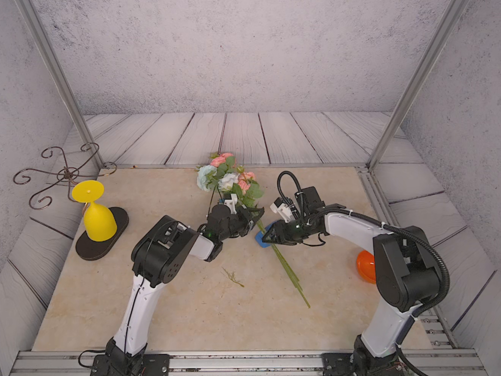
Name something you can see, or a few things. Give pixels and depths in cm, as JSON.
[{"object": "yellow plastic goblet", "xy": [100, 226], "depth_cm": 76.8}, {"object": "black oval tray", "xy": [86, 249], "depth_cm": 96.0}, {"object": "aluminium base rail", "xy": [250, 371], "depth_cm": 75.9}, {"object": "wrought iron scroll stand", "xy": [66, 173], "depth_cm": 76.9}]
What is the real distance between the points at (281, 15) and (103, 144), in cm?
81.7
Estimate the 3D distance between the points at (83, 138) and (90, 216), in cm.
48.8
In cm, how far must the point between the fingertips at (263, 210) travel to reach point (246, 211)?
7.4
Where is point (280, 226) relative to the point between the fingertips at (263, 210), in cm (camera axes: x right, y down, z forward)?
2.8, 3.5, -13.0
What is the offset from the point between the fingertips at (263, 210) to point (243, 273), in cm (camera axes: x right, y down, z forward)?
-7.4, 20.0, -4.4
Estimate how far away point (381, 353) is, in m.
0.62
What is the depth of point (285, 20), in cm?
84.7
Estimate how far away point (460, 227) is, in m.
0.82
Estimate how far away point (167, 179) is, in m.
1.19
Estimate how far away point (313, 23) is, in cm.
85.1
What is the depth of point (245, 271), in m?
0.93
